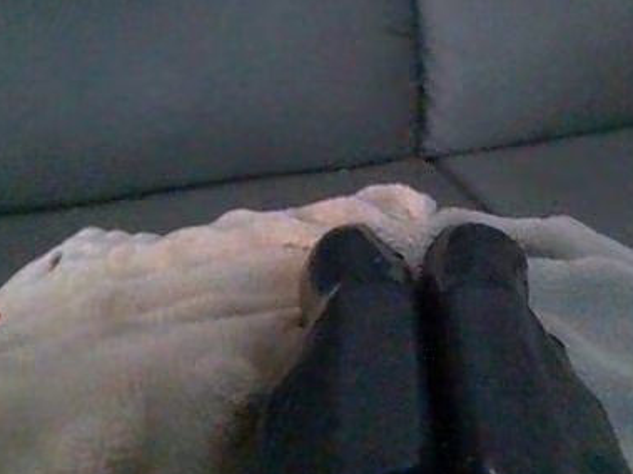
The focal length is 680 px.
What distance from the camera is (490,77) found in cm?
79.6

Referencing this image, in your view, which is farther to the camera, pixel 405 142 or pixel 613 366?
pixel 405 142

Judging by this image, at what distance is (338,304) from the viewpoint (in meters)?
0.075

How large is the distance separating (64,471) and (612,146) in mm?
868

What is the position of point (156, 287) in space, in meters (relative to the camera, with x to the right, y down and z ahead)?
(-0.026, 0.009, 0.116)

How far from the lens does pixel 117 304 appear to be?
111 millimetres

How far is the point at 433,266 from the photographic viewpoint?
90 millimetres

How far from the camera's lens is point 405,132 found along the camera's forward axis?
2.624 ft

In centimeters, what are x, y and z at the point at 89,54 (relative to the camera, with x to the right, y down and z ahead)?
(-21.1, -17.1, 65.2)

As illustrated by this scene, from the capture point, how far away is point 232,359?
3.29 inches

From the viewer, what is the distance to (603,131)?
85.7 centimetres

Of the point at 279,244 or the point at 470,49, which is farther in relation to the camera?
the point at 470,49

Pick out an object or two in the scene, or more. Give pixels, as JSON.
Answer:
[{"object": "cream fabric", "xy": [72, 376]}]

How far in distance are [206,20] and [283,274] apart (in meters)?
0.613

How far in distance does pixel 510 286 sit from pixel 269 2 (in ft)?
2.225

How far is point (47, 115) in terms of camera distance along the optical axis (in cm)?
65.1

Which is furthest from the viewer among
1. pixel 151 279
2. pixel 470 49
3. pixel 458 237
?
pixel 470 49

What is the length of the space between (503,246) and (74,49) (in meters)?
0.635
